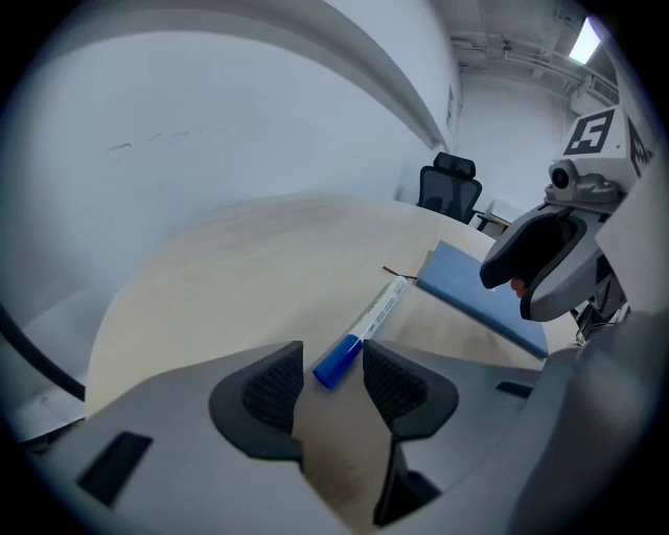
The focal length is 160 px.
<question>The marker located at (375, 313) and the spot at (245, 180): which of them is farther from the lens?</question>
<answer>The spot at (245, 180).</answer>
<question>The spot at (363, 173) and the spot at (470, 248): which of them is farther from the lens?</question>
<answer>The spot at (363, 173).</answer>
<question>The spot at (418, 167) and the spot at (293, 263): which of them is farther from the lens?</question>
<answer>The spot at (418, 167).</answer>
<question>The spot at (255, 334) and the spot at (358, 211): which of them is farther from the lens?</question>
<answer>The spot at (358, 211).</answer>
